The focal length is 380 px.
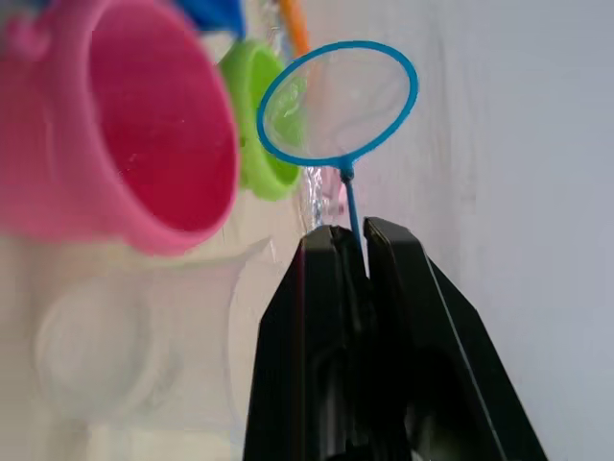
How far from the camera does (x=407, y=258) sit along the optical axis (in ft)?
0.22

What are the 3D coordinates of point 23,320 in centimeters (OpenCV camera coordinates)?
(-12.3, 4.1, 16.1)

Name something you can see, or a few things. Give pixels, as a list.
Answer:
- pink bucket [135,135]

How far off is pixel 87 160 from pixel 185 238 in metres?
0.05

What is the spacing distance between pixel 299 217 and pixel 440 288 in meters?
0.46

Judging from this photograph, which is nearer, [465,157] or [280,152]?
[280,152]

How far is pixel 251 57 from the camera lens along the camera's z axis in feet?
0.82

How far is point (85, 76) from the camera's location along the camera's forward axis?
110 mm

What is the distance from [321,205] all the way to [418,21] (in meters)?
0.35

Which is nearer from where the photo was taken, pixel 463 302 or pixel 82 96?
pixel 463 302

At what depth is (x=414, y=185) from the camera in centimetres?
68.1

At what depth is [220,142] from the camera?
0.631ft

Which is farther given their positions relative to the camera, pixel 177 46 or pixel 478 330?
pixel 177 46

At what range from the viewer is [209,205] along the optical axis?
173mm

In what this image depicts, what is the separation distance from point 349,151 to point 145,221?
3.43 inches

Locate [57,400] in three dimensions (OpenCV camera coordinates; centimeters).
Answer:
(-11.0, 7.7, 16.3)

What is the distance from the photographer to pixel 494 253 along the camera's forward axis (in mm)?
678

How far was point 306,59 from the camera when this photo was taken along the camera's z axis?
18.8 cm
